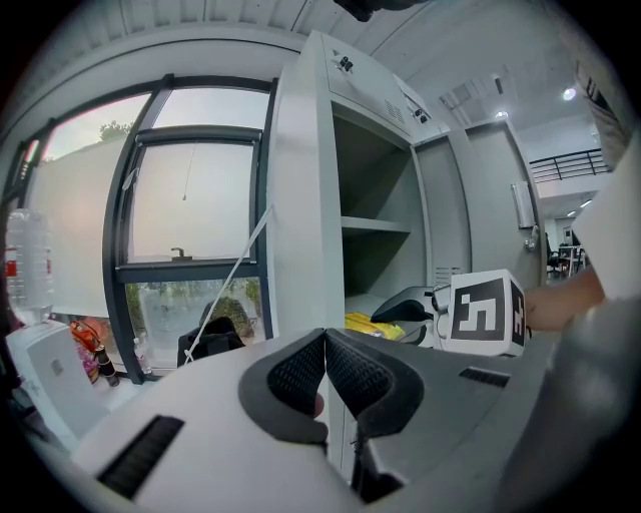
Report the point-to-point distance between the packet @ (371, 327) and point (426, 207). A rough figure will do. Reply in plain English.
The distance is about 29 centimeters.
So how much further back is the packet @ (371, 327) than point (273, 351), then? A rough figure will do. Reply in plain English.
14 centimeters farther.
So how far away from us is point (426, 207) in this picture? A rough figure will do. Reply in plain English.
I'd estimate 30 centimeters.
